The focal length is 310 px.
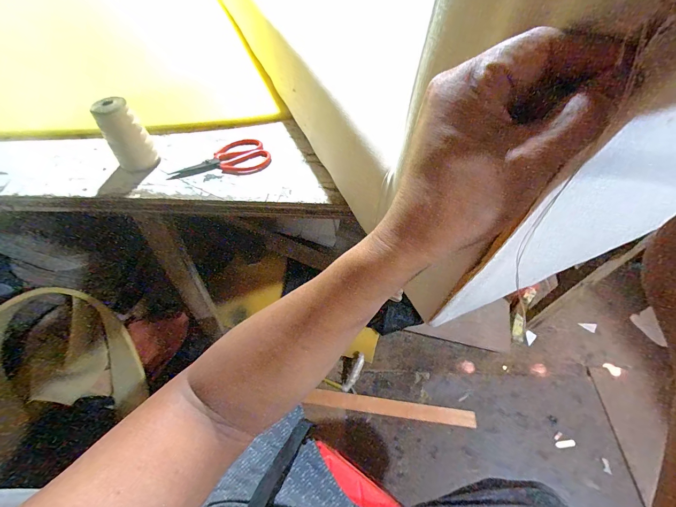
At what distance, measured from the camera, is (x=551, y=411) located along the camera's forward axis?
1019mm

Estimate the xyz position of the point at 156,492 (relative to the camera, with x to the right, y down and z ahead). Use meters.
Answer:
(-0.123, 0.163, 0.214)

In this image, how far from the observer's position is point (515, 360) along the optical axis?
110.2 centimetres

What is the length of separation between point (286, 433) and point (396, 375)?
0.629 meters

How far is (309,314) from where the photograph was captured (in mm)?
221

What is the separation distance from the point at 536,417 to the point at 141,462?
1182 mm

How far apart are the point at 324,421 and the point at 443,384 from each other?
423 mm

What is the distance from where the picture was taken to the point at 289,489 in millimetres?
473

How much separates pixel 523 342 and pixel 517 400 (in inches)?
7.79

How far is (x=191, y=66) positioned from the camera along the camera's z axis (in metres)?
1.180

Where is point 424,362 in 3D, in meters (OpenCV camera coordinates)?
(0.306, 0.388, 1.116)

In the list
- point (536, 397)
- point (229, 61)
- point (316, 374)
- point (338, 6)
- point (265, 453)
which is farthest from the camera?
point (229, 61)

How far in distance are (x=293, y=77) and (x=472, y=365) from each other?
105.1 centimetres

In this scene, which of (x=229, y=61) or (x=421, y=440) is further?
(x=229, y=61)

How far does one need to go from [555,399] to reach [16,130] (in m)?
1.639

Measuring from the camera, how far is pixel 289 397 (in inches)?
10.15

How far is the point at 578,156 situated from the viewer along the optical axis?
0.187 m

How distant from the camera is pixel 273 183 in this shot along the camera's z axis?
1.952 feet

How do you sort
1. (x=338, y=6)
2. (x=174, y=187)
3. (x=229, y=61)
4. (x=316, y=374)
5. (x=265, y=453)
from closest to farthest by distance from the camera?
(x=316, y=374)
(x=265, y=453)
(x=174, y=187)
(x=338, y=6)
(x=229, y=61)

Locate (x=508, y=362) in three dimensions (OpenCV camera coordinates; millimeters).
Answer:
(598, 383, 1102)

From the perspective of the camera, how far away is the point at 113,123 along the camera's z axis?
541 mm

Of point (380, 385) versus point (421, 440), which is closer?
point (421, 440)
